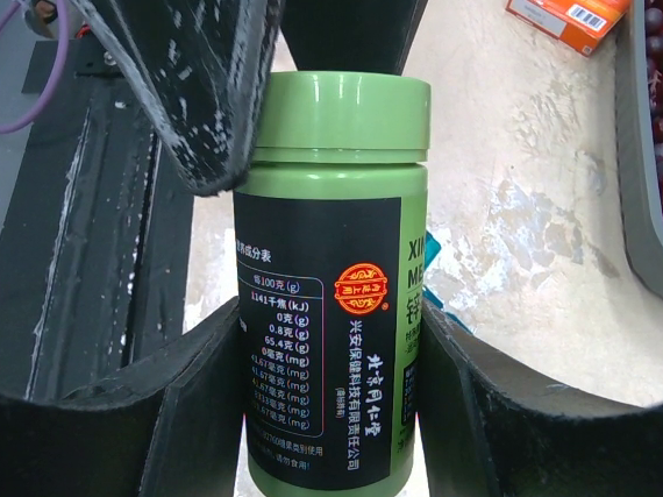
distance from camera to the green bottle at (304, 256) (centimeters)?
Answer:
9.9 cm
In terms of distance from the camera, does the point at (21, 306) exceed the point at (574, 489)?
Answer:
yes
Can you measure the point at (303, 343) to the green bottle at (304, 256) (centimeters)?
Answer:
2.0 cm
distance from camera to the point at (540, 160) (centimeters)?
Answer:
39.7 cm
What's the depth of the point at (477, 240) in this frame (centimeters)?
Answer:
36.7 cm
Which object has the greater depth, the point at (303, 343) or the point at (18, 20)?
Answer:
the point at (18, 20)
